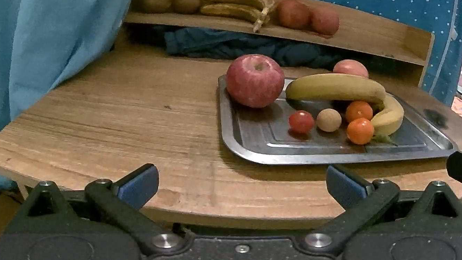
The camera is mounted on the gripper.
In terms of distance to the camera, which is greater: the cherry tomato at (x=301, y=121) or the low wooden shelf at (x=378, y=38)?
low wooden shelf
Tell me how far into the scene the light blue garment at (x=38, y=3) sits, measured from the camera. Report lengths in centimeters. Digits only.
22.3
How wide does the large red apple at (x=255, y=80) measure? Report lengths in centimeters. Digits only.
6.4
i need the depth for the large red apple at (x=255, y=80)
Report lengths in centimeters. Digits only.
27.4
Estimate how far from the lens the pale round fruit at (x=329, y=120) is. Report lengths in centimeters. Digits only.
26.7
